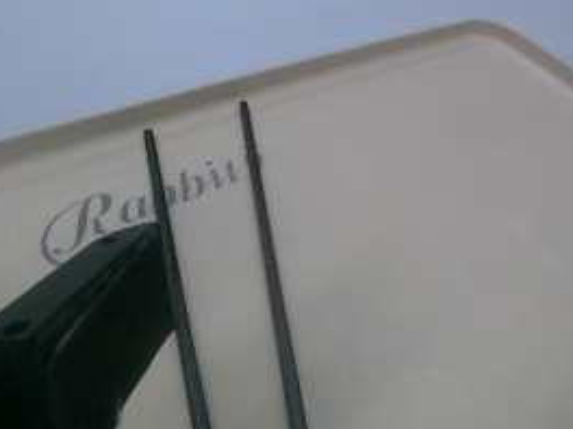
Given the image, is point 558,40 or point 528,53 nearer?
point 528,53

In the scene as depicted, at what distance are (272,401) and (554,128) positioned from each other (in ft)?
0.822

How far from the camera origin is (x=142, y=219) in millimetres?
200

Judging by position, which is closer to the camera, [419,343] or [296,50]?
[419,343]

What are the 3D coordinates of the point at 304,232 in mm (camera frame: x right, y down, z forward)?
(9, 8, 206)

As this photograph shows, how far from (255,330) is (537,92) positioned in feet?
0.877

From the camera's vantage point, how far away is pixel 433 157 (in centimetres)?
25.1

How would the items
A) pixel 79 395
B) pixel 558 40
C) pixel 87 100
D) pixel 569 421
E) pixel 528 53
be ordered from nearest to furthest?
pixel 79 395 → pixel 569 421 → pixel 87 100 → pixel 528 53 → pixel 558 40

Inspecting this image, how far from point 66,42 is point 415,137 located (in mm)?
200

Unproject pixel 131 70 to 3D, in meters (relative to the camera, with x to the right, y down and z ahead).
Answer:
(-0.082, -0.078, 0.263)

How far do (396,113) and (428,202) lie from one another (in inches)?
2.72

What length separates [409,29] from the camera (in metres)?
0.346

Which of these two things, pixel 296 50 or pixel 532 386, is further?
pixel 296 50

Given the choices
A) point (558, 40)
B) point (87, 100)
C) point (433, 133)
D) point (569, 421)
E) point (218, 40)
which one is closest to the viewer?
point (569, 421)

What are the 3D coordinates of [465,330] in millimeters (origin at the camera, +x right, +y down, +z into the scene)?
(73, 47, 185)

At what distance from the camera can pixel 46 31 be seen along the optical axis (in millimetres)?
273

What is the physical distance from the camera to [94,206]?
0.201 metres

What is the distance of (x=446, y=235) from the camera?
8.52 inches

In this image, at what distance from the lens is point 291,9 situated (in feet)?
1.097

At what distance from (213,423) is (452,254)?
124 millimetres

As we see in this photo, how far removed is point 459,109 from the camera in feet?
0.933

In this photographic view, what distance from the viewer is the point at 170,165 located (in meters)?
0.221

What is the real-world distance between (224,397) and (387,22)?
0.295 meters
